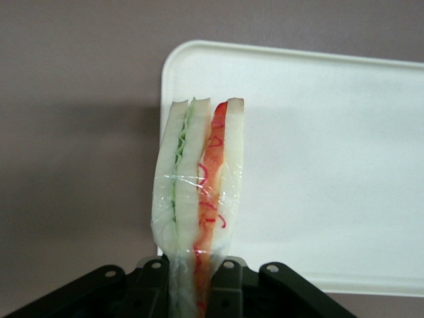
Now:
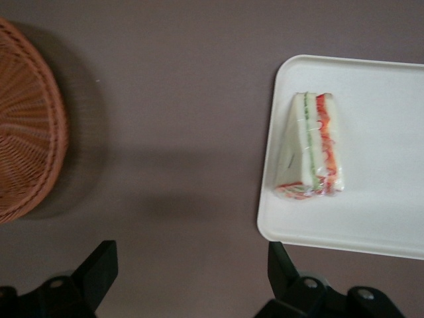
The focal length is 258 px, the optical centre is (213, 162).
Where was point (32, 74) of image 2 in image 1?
out of view
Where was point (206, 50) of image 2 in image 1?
[56, 31]
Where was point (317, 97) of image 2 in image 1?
[217, 106]
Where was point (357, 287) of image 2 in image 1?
on the gripper
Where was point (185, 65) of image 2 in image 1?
[27, 55]
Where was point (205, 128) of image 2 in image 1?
[73, 146]
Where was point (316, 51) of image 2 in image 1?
[220, 34]
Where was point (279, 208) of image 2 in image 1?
hidden
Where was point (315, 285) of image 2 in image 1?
on the gripper
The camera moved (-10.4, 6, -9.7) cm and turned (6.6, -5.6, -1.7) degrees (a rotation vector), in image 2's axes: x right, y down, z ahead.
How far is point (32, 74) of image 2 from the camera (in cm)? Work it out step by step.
Same point in image 1: out of view, so can't triangulate
Estimated depth ≈ 35.6 cm
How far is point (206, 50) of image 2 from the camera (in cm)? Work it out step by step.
Same point in image 1: (56, 31)
Lens distortion: small
Without the rotation = (56, 31) rotated by (-6.6, 5.6, 1.7) degrees = (98, 68)
Disparity in x = 98 - 206 = -108 px
Pixels from centre = 98 - 213 = -115 px
Depth = (focal length × move right - pixels from centre × move ahead) / disparity = (258 × (-10.4) - (-115) × (-9.7)) / (-108) = (-2683.2 - 1115.5) / (-108) = -3798.7 / (-108) = 35.2 cm
